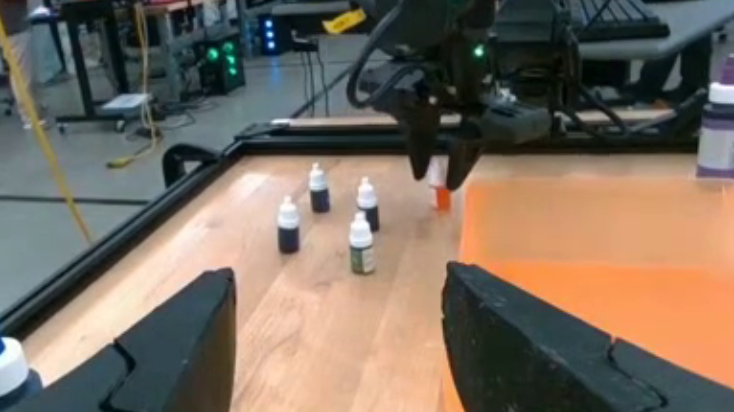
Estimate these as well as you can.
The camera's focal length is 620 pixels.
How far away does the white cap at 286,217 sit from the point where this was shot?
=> 54.2cm
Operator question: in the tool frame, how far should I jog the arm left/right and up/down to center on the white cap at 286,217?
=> Left 0.4cm; down 16.6cm
